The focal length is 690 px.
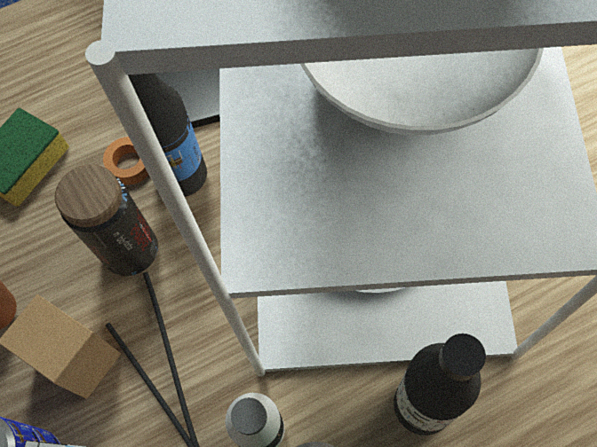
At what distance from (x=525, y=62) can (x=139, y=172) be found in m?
0.46

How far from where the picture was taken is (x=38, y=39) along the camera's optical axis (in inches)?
34.83

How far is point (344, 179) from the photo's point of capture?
0.49 m

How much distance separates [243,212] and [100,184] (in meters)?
0.21

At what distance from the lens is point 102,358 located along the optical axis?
2.247 feet

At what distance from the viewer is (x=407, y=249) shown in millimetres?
463

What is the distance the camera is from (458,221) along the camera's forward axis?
1.541 ft

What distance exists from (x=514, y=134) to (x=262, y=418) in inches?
12.20

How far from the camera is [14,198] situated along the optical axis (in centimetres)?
77.7

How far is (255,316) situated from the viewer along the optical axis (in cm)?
72.9

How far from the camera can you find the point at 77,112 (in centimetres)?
83.9

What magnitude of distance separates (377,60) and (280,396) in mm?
354

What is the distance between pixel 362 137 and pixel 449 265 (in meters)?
0.11

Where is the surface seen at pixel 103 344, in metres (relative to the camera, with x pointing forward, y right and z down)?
(0.669, -0.188, 0.117)

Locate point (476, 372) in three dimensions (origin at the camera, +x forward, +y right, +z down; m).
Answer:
(0.468, 0.122, 0.102)

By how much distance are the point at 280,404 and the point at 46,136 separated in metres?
0.40

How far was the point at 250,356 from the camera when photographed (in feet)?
2.02

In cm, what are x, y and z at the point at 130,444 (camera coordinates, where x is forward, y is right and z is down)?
(68.4, -16.6, 21.9)
